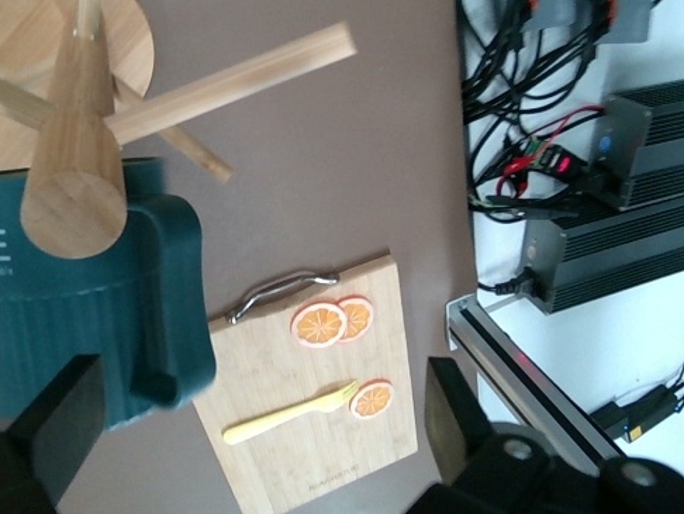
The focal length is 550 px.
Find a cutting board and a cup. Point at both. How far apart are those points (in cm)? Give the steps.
Cutting board: at (304, 458), depth ≈ 65.0 cm
Cup: at (127, 306), depth ≈ 17.6 cm
Offset across the image ≈ 29.7 cm
Depth offset = 65.0 − 17.6 = 47.4 cm
Straight-line distance = √(offset across the image² + depth offset²) = √(29.7² + 47.4²) = 55.9 cm
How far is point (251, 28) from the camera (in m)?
0.421
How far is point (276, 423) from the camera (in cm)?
59.7
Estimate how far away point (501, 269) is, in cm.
65.0
